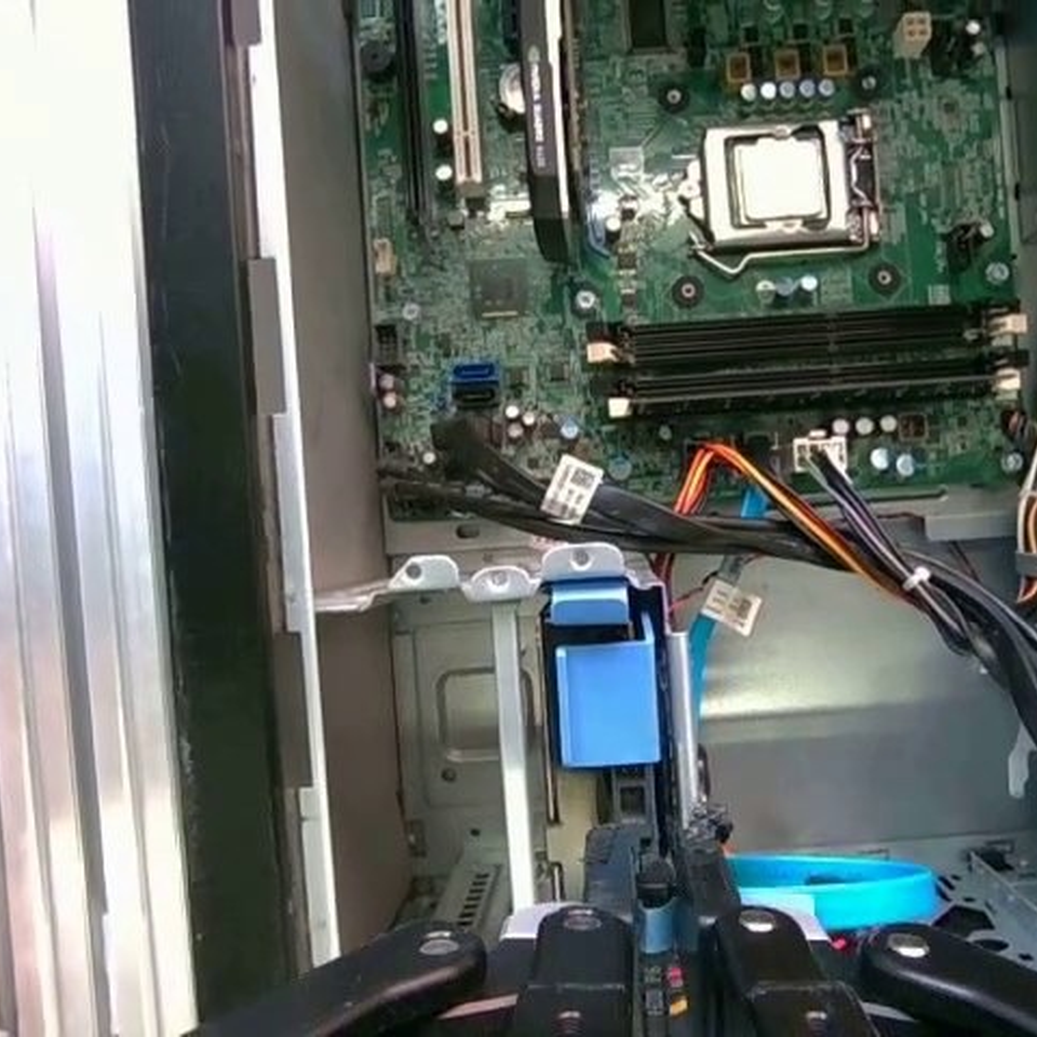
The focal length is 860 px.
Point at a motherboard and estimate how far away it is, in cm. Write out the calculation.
Location: (672, 225)
Opposite edges: (368, 249), (1009, 249)
Apparent size = 1009 − 368 = 641 px
Physical size ≈ 24.6 cm
Depth = focal length × physical size ÷ apparent size = 860 × 24.6 ÷ 641 = 33.0 cm
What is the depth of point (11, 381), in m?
0.342
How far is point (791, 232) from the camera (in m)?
0.322
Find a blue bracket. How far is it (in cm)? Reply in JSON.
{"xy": [605, 681], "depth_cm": 18.4}
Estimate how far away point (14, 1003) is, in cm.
34.2
